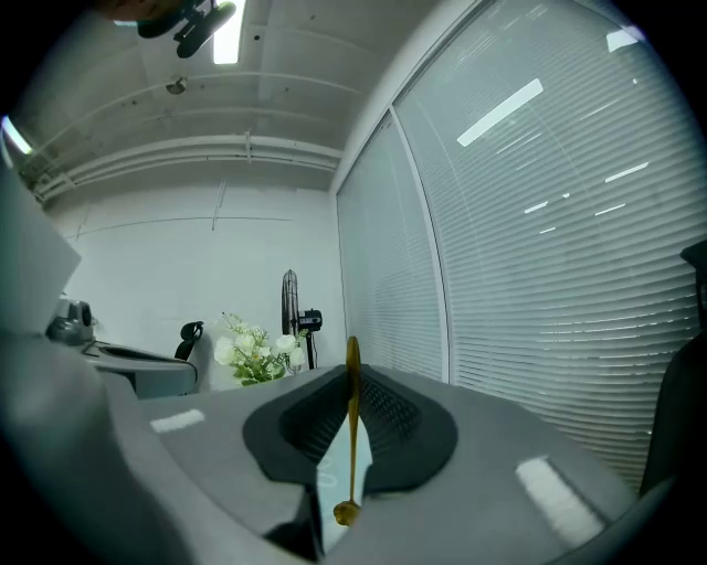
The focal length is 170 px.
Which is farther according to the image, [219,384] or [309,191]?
[309,191]

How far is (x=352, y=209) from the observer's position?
141.6cm

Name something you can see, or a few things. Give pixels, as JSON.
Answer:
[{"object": "spoon", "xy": [350, 441]}]

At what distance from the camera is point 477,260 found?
0.50m

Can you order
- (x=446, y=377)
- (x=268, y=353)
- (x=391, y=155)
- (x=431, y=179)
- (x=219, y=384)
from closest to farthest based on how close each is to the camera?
(x=268, y=353), (x=446, y=377), (x=431, y=179), (x=391, y=155), (x=219, y=384)

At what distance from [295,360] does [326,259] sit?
1.60m

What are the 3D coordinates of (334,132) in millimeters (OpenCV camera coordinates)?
(-273, -2046, 1834)

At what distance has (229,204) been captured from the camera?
157.7 cm

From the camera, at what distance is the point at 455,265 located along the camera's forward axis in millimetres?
580

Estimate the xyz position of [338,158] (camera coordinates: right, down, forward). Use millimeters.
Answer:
(-178, -1423, 1661)

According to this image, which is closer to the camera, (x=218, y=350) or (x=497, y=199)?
(x=218, y=350)

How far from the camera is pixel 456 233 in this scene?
568 millimetres

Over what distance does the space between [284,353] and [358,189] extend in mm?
1386

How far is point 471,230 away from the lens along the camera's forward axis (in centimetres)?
51.3

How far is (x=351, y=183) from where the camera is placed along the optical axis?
143.1 centimetres

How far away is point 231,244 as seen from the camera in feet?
5.01

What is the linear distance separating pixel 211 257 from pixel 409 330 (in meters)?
1.94

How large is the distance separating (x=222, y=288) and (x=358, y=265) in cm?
137.8
